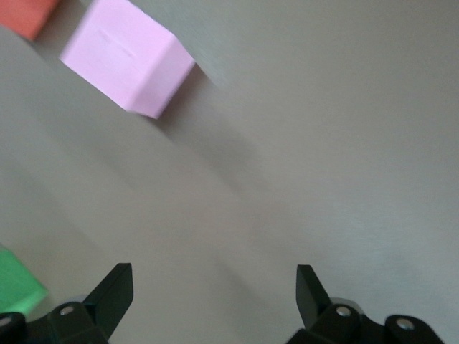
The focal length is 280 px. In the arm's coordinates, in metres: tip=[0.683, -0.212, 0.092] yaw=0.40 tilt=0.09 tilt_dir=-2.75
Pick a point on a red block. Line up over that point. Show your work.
Red block: at (24, 17)
Spot straight below the gripper: (230, 232)
Error right in the image ≈ -0.173 m
Error up in the image ≈ 0.196 m
Image right, in the arm's axes = (cos(yaw), sin(yaw)) = (cos(0.40), sin(0.40)) = (0.921, 0.389)
Image up, in the arm's axes = (-sin(yaw), cos(yaw)) = (-0.389, 0.921)
Move = error right * image right + error up * image up = -0.173 * (0.921, 0.389) + 0.196 * (-0.389, 0.921) = (-0.236, 0.113) m
Goal = tip + move = (0.683, -0.212) + (-0.236, 0.113) = (0.447, -0.099) m
Length of the move = sqrt((-0.236)^2 + 0.113^2) = 0.262 m
Already lined up (within 0.02 m)? 0.262 >= 0.02, so no
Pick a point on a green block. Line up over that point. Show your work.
Green block: at (21, 292)
Spot straight below the gripper: (230, 232)
Error right in the image ≈ -0.204 m
Error up in the image ≈ -0.057 m
Image right, in the arm's axes = (cos(yaw), sin(yaw)) = (cos(0.40), sin(0.40)) = (0.921, 0.389)
Image up, in the arm's axes = (-sin(yaw), cos(yaw)) = (-0.389, 0.921)
Move = error right * image right + error up * image up = -0.204 * (0.921, 0.389) + (-0.057) * (-0.389, 0.921) = (-0.166, -0.132) m
Goal = tip + move = (0.683, -0.212) + (-0.166, -0.132) = (0.517, -0.344) m
Length of the move = sqrt((-0.166)^2 + (-0.132)^2) = 0.212 m
Already lined up (within 0.02 m)? 0.212 >= 0.02, so no
